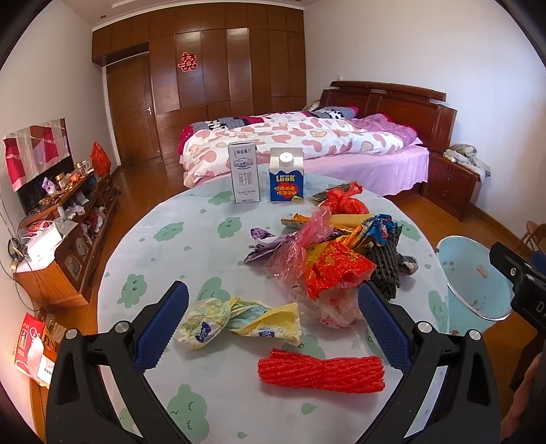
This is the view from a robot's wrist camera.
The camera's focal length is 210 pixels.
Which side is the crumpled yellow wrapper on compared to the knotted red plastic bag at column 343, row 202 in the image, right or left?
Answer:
left
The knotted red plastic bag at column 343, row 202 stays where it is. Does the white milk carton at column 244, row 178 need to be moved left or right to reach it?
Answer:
right
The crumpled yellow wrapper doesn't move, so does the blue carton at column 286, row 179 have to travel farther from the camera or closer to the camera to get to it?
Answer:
closer
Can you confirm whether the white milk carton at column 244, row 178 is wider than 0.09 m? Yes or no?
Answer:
No.
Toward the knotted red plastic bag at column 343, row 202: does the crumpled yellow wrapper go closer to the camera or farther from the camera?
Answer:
farther
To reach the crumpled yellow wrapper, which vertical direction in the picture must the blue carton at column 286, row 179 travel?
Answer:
down
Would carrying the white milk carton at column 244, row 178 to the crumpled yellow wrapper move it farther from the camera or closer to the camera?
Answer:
closer
